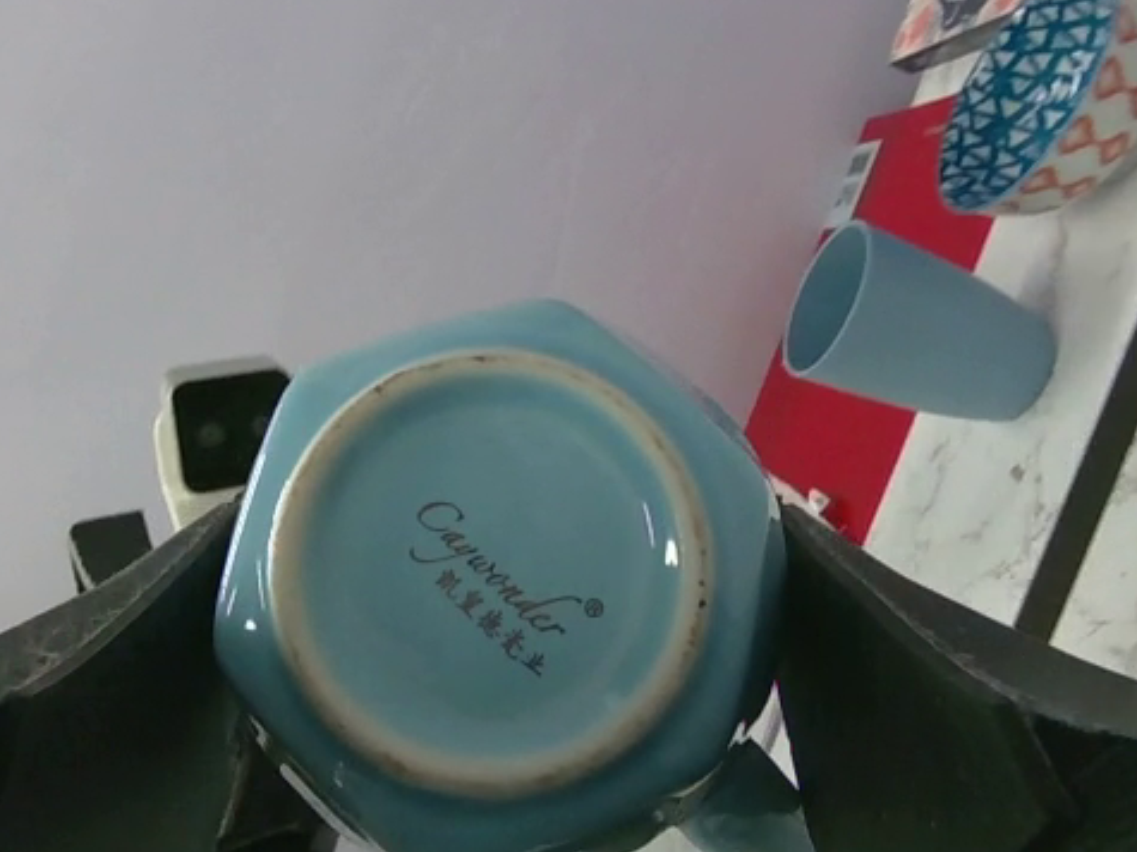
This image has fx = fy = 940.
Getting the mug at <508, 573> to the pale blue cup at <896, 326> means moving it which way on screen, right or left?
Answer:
Right.
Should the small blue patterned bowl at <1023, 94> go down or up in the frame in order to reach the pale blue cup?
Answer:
Down.
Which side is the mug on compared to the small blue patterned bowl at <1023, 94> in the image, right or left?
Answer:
Left.
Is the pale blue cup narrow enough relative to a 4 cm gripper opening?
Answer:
No.
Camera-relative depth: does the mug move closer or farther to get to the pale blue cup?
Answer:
Farther.
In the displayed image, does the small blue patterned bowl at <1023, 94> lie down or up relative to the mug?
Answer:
Up.
